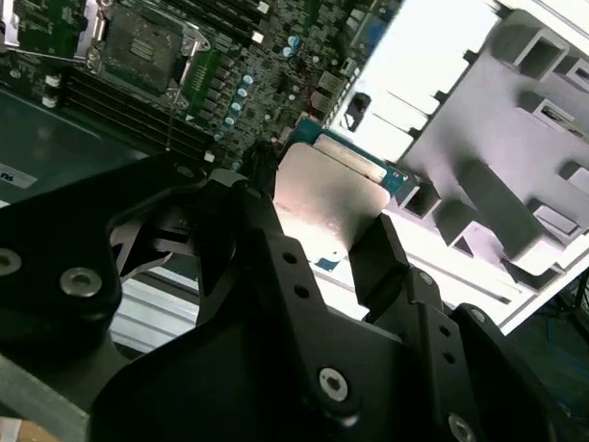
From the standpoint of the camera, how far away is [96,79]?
33.7 cm

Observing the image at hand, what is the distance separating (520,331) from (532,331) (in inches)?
2.12

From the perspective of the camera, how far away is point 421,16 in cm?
17.2

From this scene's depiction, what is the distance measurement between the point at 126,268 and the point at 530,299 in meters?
0.511

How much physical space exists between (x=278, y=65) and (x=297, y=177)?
0.723 feet

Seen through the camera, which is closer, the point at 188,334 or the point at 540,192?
the point at 188,334

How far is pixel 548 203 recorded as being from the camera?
0.395 metres

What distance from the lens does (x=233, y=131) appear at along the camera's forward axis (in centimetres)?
35.9

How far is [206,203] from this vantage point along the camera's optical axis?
109mm

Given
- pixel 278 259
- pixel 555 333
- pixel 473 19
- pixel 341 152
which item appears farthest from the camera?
pixel 555 333

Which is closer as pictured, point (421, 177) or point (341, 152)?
point (341, 152)

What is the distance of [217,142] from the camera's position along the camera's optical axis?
36.1cm

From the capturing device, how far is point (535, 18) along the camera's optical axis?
0.307 m

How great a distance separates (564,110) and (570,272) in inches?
8.14

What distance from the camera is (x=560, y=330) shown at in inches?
63.50

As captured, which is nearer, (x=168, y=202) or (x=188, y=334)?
(x=188, y=334)

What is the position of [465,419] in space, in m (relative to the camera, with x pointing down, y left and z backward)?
(0.037, -0.032, -0.071)

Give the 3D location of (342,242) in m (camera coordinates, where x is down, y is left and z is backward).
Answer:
(0.009, -0.019, -0.156)

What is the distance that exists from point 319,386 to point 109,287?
40 mm

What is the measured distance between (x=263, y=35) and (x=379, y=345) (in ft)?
0.945

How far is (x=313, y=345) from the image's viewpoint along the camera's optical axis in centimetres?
6.9

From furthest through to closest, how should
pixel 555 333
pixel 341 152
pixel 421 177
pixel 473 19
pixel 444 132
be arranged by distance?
pixel 555 333 > pixel 421 177 > pixel 444 132 > pixel 473 19 > pixel 341 152

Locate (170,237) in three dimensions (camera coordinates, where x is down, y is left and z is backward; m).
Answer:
(0.005, 0.035, -0.108)
